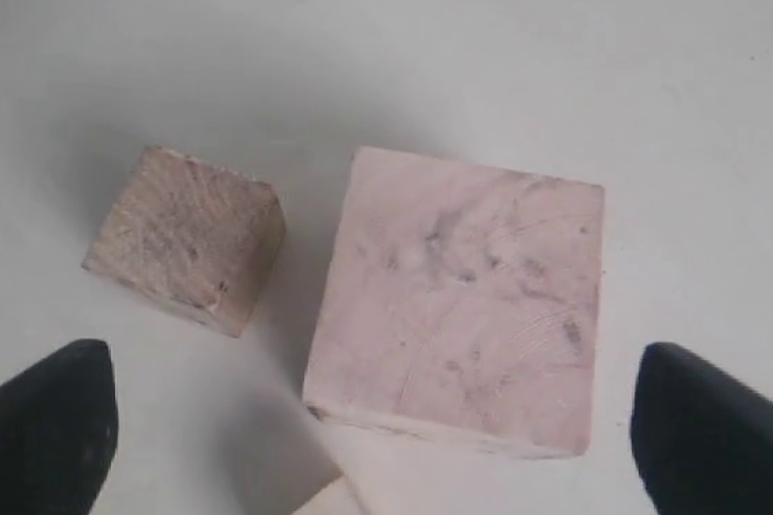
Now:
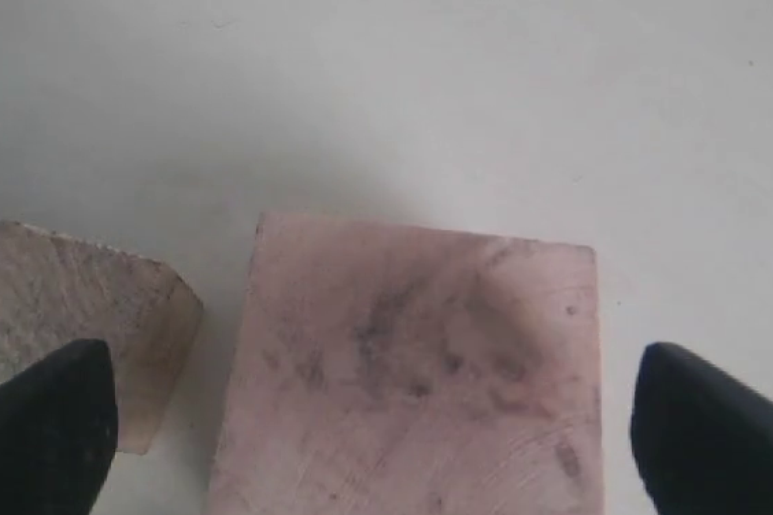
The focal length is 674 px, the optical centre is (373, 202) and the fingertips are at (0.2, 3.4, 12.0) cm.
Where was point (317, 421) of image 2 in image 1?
[393, 293]
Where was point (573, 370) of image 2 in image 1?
[581, 272]
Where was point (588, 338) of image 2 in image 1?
[594, 251]
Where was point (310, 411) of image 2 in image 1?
[388, 286]
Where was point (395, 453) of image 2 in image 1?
[448, 319]
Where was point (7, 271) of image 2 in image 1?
[153, 183]
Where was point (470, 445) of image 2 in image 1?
[502, 317]
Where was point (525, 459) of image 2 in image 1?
[541, 329]
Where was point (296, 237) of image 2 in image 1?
[381, 164]
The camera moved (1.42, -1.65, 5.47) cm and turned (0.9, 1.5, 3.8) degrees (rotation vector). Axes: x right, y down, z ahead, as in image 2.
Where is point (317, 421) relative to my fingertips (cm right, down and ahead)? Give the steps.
In image 1: (393, 293)
Lens distortion: small
Corrected for the turn = (393, 293) rotated by (-0.9, -1.5, -3.8) degrees = (382, 303)
Parallax in y = 303 - 421 = -118 px
Pixels from centre = 303 - 202 = 101 px
Depth = (focal length * move down - pixels from centre * move ahead) / parallax = (674 * (-1.65) - 101 * 5.47) / (-118) = (-1112.1 - 552.47) / (-118) = -1664.57 / (-118) = 14.1 cm
Right of the camera = (x - centre x) * depth / focal length = (317 - 373) * 14.1 / 674 = -1.2 cm
Down from the camera = (y - centre y) * depth / focal length = (421 - 202) * 14.1 / 674 = 4.6 cm
From the fingertips = (right, down, depth) - fingertips = (-1.2, 4.6, 14.1) - (0.2, 3.4, 12.0) = (-1.4, 1.2, 2.1) cm
Is that point where the fingertips would close? no
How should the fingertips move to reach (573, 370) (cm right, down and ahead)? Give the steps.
In image 1: (581, 272)
Lens distortion: small
Corrected for the turn = (581, 272) rotated by (-0.9, -1.5, -3.8) degrees = (567, 269)
Parallax in y = 269 - 370 = -101 px
Pixels from centre = 269 - 202 = 67 px
Depth = (focal length * move down - pixels from centre * move ahead) / parallax = (674 * (-1.65) - 67 * 5.47) / (-101) = (-1112.1 - 366.49) / (-101) = -1478.59 / (-101) = 14.6 cm
Right of the camera = (x - centre x) * depth / focal length = (573 - 373) * 14.6 / 674 = 4.3 cm
Down from the camera = (y - centre y) * depth / focal length = (370 - 202) * 14.6 / 674 = 3.6 cm
From the fingertips = (right, down, depth) - fingertips = (4.3, 3.6, 14.6) - (0.2, 3.4, 12.0) = (4.1, 0.2, 2.6) cm
Is that point where the fingertips would close? no
